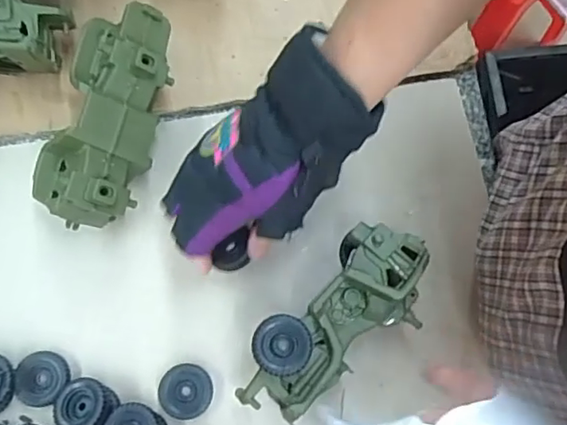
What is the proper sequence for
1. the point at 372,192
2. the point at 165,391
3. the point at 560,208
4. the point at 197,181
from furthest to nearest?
the point at 372,192, the point at 165,391, the point at 197,181, the point at 560,208

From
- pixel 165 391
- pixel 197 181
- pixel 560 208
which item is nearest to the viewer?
pixel 560 208

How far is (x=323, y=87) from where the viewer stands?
1.177 ft

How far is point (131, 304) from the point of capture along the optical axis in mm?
510

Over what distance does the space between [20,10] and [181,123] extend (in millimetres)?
162

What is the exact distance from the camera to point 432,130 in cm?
56.1

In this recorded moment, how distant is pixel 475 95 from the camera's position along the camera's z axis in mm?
558

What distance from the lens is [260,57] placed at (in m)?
0.548

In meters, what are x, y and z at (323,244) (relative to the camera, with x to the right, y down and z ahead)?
(0.037, 0.030, 0.522)

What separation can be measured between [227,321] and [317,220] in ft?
0.402

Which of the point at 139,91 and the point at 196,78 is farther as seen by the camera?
the point at 196,78

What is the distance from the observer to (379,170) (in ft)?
1.766

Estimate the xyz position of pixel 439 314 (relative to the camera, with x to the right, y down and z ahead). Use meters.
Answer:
(0.141, 0.092, 0.508)

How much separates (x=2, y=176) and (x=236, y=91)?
229 mm

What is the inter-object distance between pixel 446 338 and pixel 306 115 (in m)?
0.256

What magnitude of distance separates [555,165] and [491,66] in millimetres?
669

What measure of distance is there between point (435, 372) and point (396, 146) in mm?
215

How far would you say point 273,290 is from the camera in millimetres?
512

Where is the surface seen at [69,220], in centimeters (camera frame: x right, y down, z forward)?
(-17.8, 0.6, 47.5)

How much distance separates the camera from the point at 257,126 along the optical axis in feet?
1.281

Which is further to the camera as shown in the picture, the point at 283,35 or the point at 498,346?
the point at 283,35

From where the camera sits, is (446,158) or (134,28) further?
(446,158)

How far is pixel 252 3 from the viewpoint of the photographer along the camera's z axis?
56.6cm
